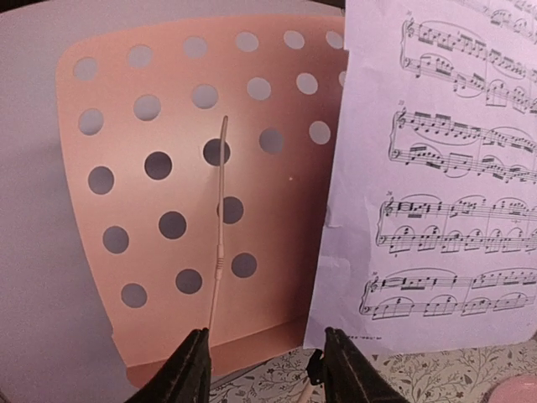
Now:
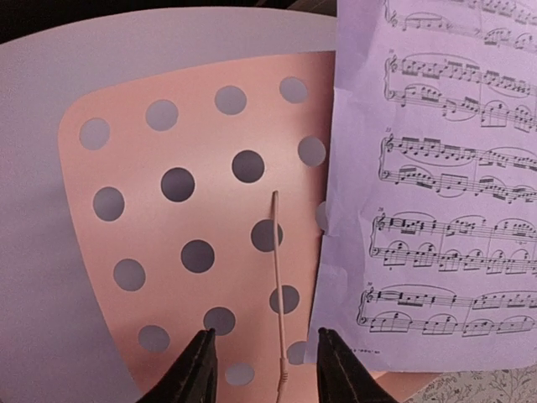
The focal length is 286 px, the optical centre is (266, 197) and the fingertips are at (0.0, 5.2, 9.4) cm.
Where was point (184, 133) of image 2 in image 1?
[172, 81]
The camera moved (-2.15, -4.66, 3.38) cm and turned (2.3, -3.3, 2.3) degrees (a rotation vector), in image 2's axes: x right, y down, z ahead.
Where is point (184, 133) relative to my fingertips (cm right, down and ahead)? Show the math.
In image 1: (172, 81)
Lens distortion: too large to triangulate
Estimated depth ~ 16.1 cm
Right of the camera ~ -4.8 cm
Down from the camera ~ -3.8 cm
Offset = (right, down, depth) - fingertips = (-4.8, -3.8, 16.1) - (0.0, 5.2, 9.4) = (-4.8, -9.0, 6.7) cm
Between the fingers? no
